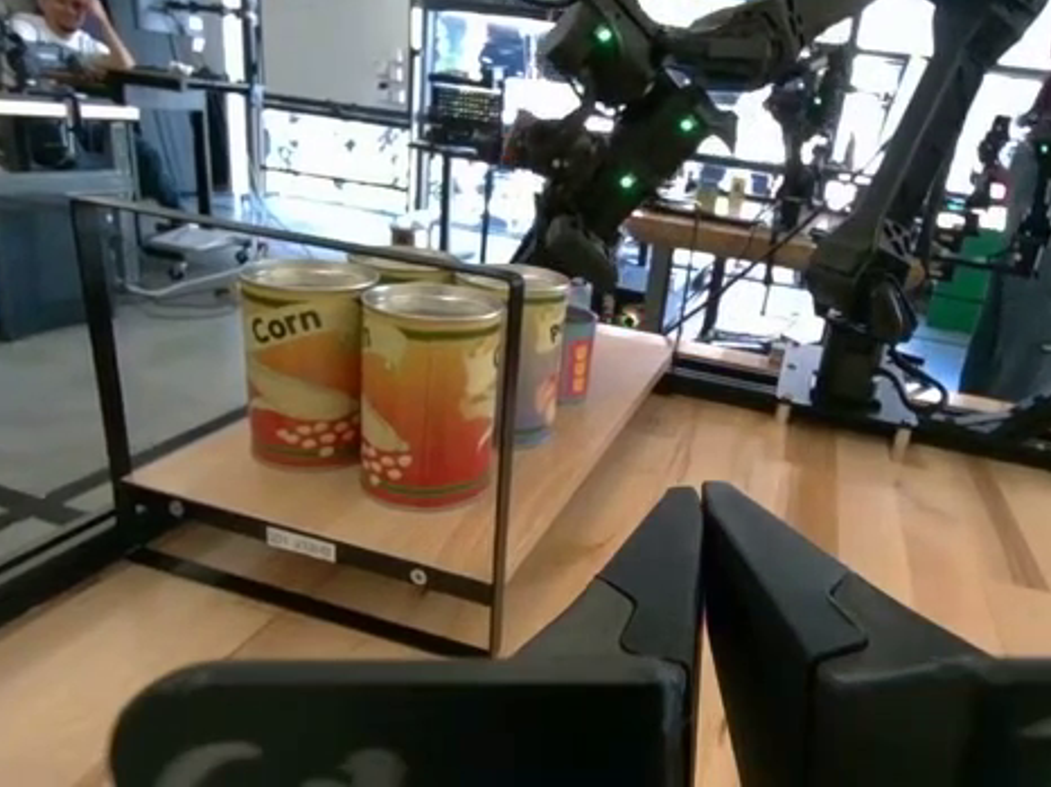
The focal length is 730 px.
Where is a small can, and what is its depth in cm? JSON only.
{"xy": [298, 292], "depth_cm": 34.9}
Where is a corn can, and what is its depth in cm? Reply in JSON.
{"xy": [544, 305], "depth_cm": 41.5}
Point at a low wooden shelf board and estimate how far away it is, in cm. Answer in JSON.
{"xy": [314, 503], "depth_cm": 35.5}
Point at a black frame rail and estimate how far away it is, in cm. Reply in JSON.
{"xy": [154, 513], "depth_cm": 37.2}
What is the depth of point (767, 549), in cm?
8.2
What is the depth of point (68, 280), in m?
2.689
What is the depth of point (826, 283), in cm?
64.8
